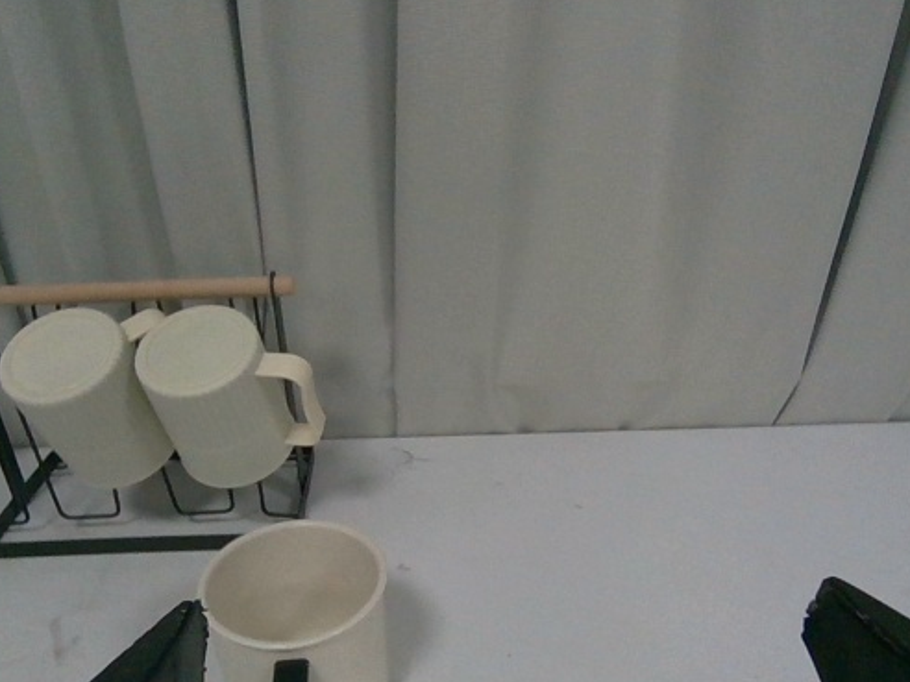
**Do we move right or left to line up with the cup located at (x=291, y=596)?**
left

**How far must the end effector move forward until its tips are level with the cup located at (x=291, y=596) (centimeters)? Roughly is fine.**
25 centimeters

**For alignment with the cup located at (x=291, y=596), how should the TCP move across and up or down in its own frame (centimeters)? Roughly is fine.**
left 8 centimeters, down 23 centimeters

